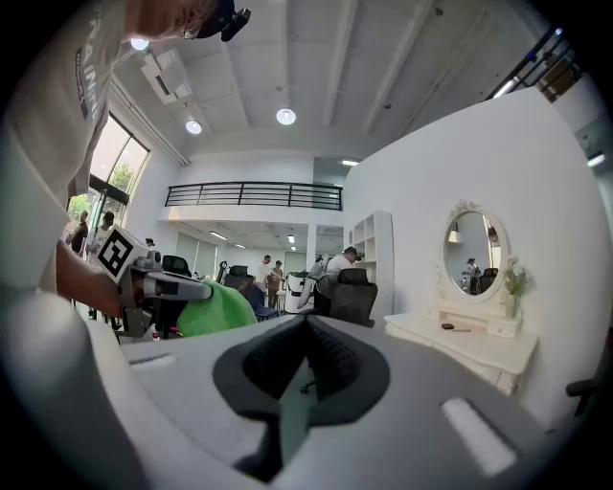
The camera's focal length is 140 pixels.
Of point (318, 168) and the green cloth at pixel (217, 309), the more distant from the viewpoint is point (318, 168).
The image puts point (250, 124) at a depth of 389 cm.
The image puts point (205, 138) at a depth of 417 cm.
